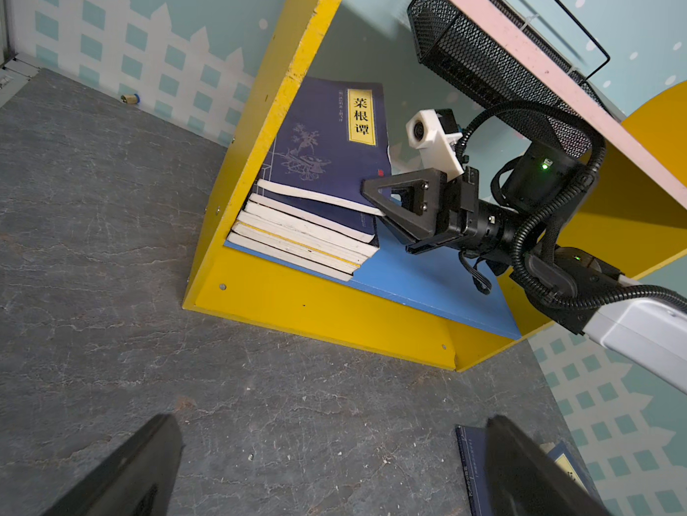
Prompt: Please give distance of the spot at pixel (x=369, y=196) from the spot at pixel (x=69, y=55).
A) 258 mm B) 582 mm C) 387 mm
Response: B

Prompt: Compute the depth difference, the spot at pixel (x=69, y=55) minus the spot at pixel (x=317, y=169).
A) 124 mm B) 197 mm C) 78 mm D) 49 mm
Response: B

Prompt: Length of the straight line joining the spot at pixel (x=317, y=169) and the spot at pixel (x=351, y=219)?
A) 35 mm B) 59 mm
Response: B

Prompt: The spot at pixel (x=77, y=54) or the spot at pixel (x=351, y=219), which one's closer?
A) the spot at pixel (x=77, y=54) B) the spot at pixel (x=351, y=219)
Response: B

